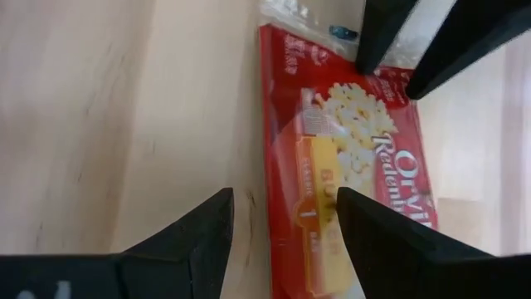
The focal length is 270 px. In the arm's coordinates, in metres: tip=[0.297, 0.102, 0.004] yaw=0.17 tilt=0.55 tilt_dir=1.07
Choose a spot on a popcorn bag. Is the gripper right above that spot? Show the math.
Popcorn bag: at (342, 134)
Where the gripper would land: (289, 196)
Error right in the picture ≈ 0.028 m
Error up in the picture ≈ 0.027 m
Picture right, in the arm's axes = (cos(yaw), sin(yaw)) = (cos(0.17), sin(0.17)) = (0.986, 0.169)
Picture up, in the arm's axes = (-sin(yaw), cos(yaw)) = (-0.169, 0.986)
Move = error right · picture right + error up · picture up = 0.028 · (0.986, 0.169) + 0.027 · (-0.169, 0.986) = (0.023, 0.031) m
Goal = tip + move = (0.297, 0.102) + (0.023, 0.031) = (0.320, 0.133) m
Length of the move = √(0.023² + 0.031²) = 0.039 m
Lined up (within 0.02 m)? 0.039 ≥ 0.02, so no
